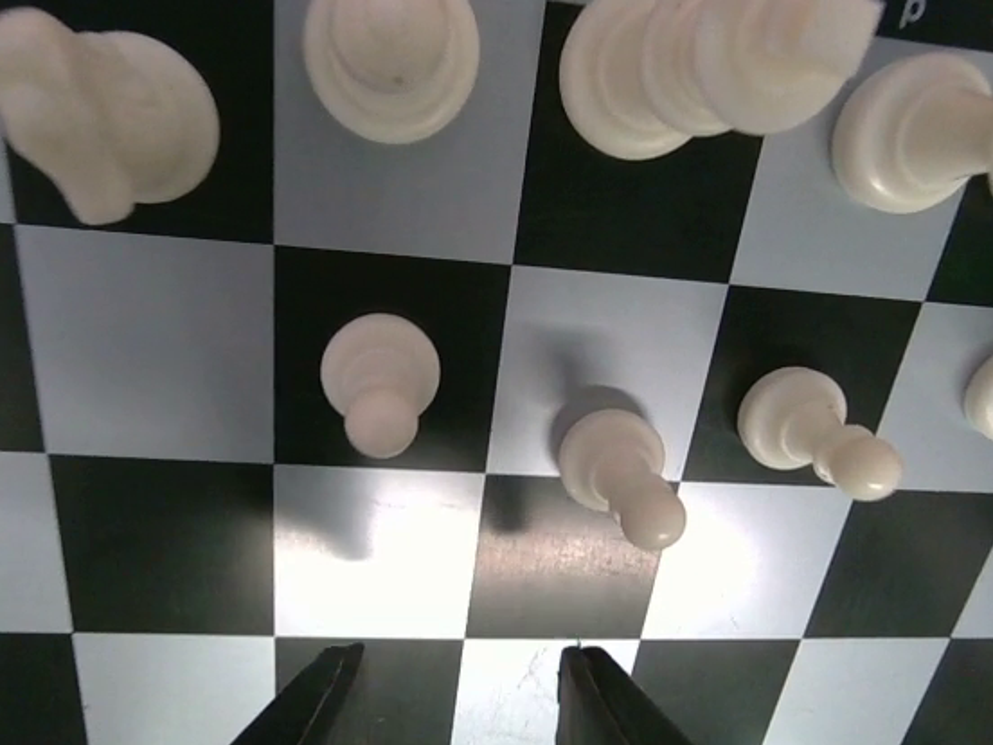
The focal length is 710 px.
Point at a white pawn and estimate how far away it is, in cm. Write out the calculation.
Position in the image: (794, 414)
Edge pixels: (743, 401), (900, 458)
Span in the image = sqrt((900 - 743)^2 + (458 - 401)^2) = 167 px
Real span ≈ 2.3 cm
Distance from the camera = focal length * real span / span in the image = 710 * 2.3 / 167 = 9.8 cm
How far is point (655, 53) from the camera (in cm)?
6.3
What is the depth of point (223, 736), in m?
0.123
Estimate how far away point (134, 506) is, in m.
0.103
